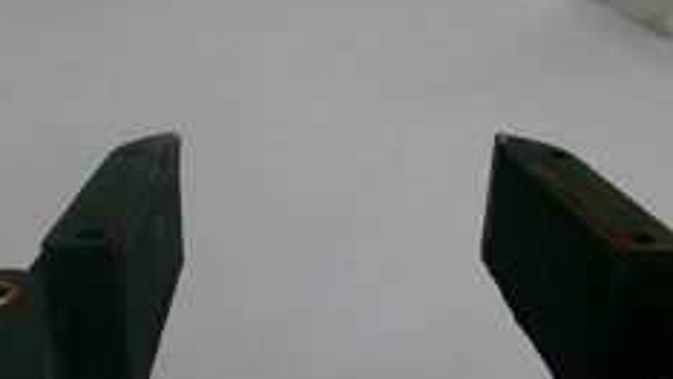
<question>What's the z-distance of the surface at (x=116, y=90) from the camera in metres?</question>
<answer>0.302 m</answer>
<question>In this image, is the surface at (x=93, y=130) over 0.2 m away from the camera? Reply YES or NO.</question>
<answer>YES</answer>
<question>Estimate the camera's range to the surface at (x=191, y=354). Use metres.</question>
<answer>0.201 m</answer>
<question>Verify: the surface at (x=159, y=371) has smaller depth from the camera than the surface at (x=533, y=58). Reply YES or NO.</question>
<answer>YES</answer>
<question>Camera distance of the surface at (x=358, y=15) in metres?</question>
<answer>0.392 m</answer>
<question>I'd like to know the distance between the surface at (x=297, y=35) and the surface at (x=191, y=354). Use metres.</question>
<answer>0.218 m</answer>
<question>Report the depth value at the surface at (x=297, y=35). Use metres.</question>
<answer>0.363 m</answer>
